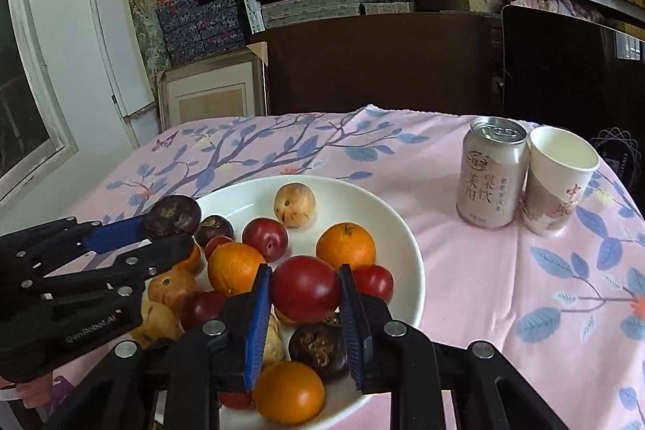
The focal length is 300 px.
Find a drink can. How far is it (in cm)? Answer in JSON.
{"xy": [494, 164], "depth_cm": 20.2}
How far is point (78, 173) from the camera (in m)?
1.053
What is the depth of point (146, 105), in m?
1.318
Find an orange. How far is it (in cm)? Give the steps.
Pixel: (345, 242)
Endpoints: (316, 247), (374, 244)
Size in pixels = √((374 - 316)² + (247 - 244)²) = 58 px
True size ≈ 4.3 cm
Depth = focal length × true size / size in pixels = 300 × 4.3 / 58 = 22.2 cm
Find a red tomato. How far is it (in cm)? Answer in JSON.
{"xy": [304, 287], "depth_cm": 10.7}
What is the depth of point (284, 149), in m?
0.425
